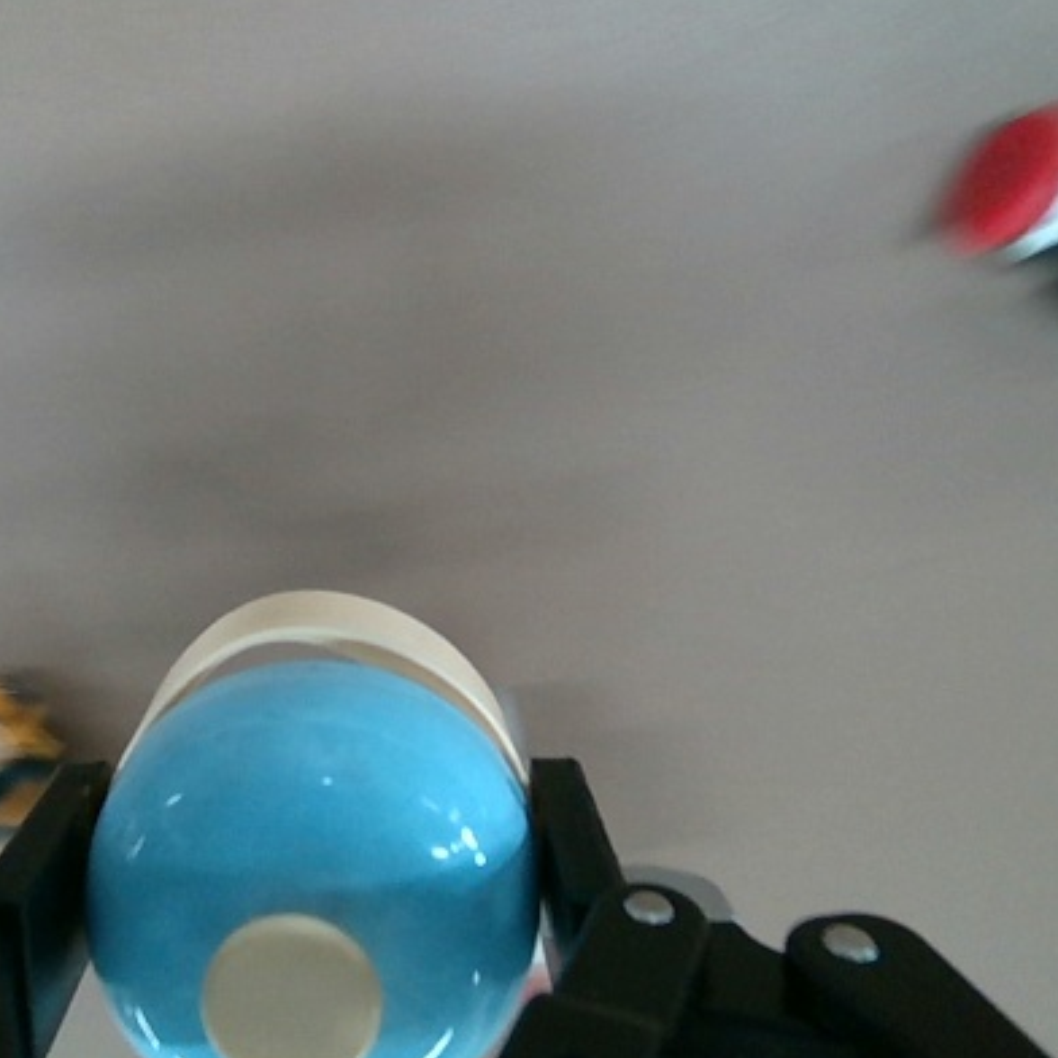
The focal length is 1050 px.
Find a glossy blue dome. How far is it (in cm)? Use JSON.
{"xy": [317, 789], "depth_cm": 11.8}
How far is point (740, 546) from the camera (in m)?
0.316
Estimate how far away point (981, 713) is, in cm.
32.3
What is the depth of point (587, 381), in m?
0.306
